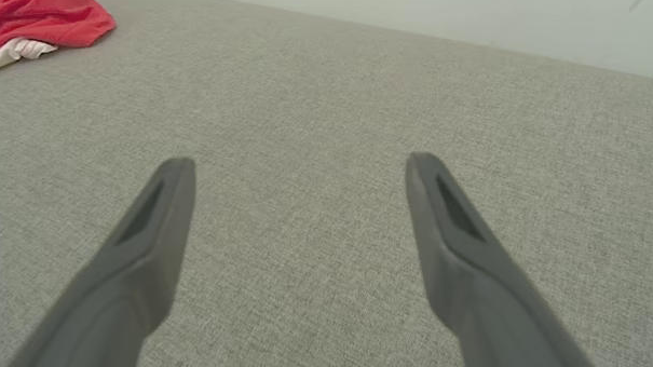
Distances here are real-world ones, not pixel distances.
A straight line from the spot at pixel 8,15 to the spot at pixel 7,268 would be 26.6 cm long.
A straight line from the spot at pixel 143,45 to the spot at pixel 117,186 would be 17.8 cm long.
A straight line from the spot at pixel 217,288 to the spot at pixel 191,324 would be 1.8 cm long.
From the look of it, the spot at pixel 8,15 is 41.2 cm from the camera.
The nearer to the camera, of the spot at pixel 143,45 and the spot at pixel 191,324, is the spot at pixel 191,324.
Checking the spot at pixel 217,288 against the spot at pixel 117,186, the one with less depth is the spot at pixel 217,288.
